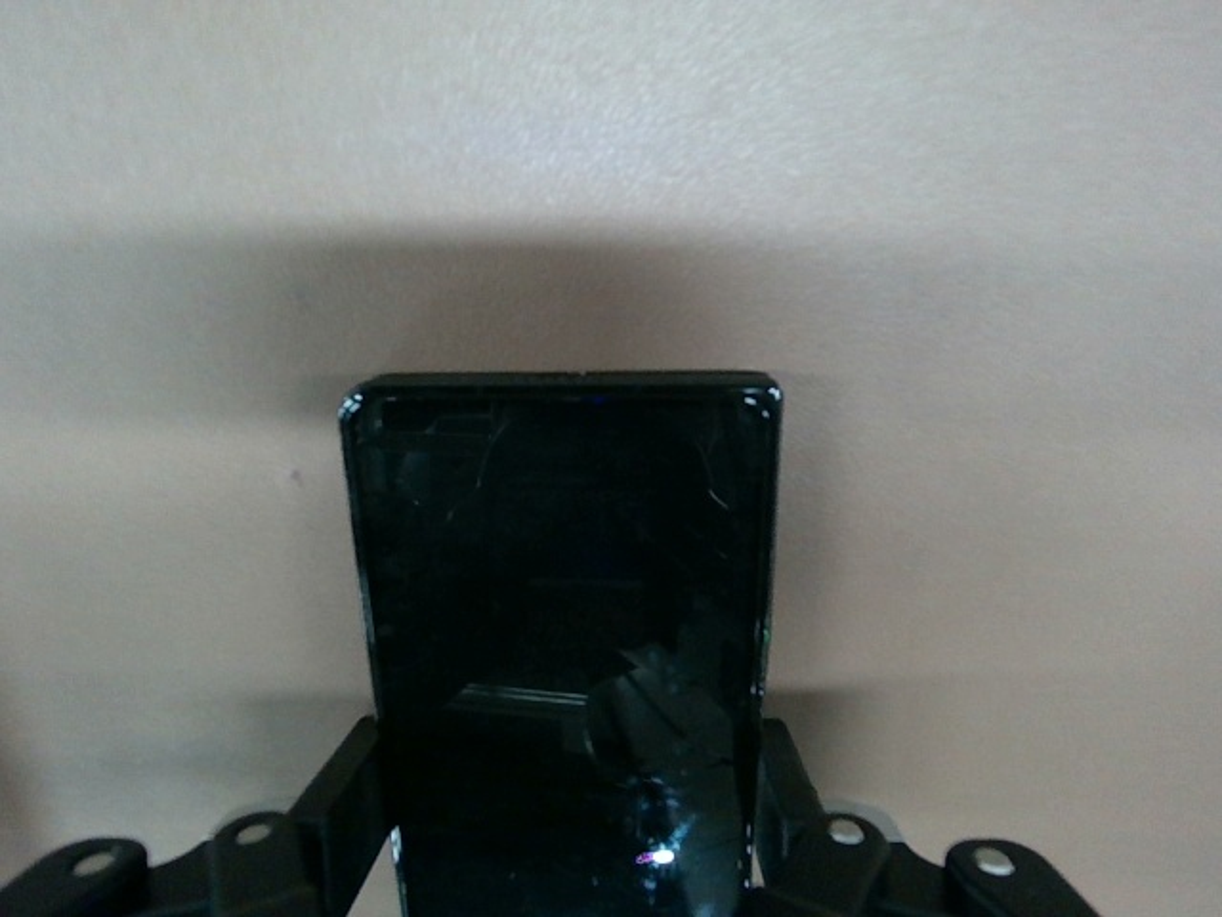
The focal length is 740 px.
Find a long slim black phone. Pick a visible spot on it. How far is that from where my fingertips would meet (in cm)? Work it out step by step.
Where the fingertips would meet: at (570, 746), depth ≈ 16.4 cm
Long slim black phone: at (562, 530), depth ≈ 12.2 cm
Ahead = object depth − fingertip depth = 12.2 − 16.4 = -4.2 cm
Right of the fingertips ≈ 0.1 cm
Down from the fingertips ≈ -5.2 cm
Total distance = √(ahead² + right² + down²) = √((-4.2)² + 0.1² + (-5.2)²) = 6.7 cm
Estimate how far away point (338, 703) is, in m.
0.14
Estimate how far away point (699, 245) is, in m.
0.12
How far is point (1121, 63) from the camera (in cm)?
11.0
